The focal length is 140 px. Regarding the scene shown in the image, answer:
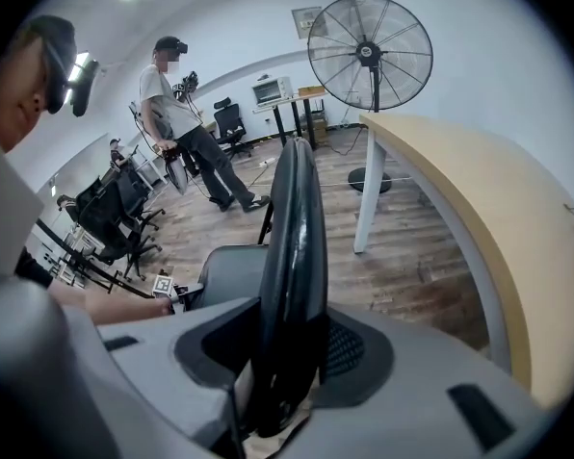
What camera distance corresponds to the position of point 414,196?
1065 millimetres

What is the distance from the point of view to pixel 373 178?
18.71 inches

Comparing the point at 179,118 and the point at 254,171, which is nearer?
the point at 179,118

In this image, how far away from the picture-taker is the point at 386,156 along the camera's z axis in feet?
5.035

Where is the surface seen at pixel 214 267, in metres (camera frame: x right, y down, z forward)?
(-0.302, 0.156, 0.555)

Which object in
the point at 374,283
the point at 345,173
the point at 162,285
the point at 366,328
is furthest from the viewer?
the point at 345,173

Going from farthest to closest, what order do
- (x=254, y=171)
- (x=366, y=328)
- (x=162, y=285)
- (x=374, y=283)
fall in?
(x=254, y=171), (x=374, y=283), (x=162, y=285), (x=366, y=328)

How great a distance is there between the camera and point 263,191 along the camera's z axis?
159.2 centimetres

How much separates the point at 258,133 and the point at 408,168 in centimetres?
325.9

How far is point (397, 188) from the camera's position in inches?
46.20

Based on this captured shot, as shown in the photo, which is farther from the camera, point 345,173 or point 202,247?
point 345,173

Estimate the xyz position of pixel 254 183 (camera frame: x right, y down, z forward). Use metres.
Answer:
(-0.402, -0.580, 1.743)

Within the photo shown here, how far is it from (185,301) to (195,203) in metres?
1.792

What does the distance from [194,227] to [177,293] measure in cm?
127.3

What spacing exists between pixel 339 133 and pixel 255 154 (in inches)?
61.97

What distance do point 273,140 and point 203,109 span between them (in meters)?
1.644

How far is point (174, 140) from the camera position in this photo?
0.865 m

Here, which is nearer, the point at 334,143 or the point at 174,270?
the point at 174,270

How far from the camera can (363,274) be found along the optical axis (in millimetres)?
808

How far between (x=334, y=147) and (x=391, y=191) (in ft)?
3.869

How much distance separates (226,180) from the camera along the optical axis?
1.186 metres

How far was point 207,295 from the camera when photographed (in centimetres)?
47.8

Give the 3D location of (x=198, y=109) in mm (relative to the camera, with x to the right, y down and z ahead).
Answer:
(-1803, -2503, 2198)
